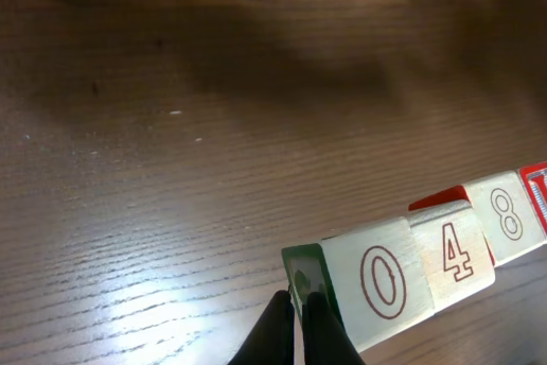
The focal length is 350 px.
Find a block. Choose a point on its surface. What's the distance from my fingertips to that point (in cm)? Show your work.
Where the fingertips would meet: pixel (295, 309), depth: about 9.5 cm
Block: pixel (448, 236), depth: about 10.8 cm
Forward = object depth - fingertip depth = 10.8 - 9.5 = 1.3 cm
Right of the fingertips: about 4.8 cm
Down from the fingertips: about -1.8 cm
Total distance = sqrt(forward^2 + right^2 + down^2) = sqrt(1.3^2 + 4.8^2 + (-1.8)^2) = 5.3 cm
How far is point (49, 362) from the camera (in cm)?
17.3
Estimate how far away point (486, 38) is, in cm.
26.7
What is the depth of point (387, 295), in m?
0.093
